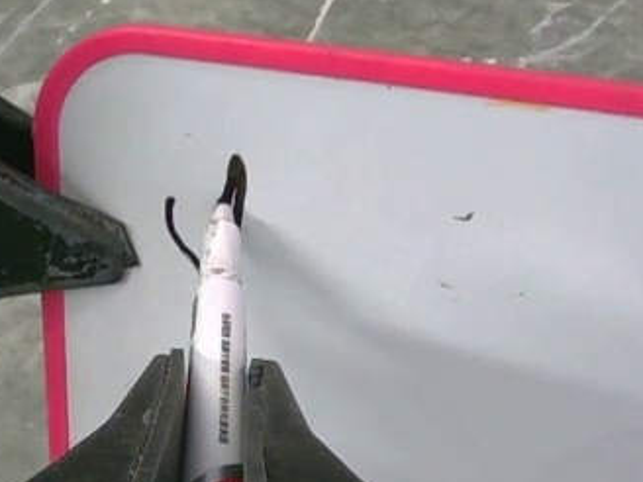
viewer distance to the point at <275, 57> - 18 cm
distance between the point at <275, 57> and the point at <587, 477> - 12 cm
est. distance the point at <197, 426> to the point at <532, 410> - 10 cm
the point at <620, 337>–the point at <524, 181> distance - 4 cm
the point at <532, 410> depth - 20 cm
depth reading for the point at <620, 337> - 19 cm
